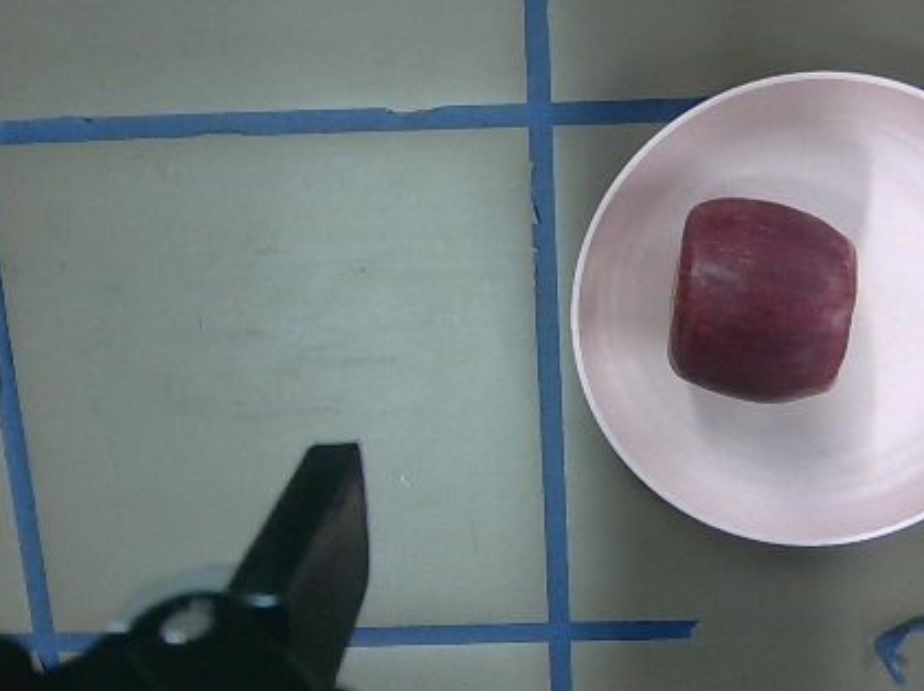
[request] The apple — how wide is it in reality?
[reply] 2.4 inches
[request] Checking: how far is the apple from my camera right now?
[reply] 14.1 inches
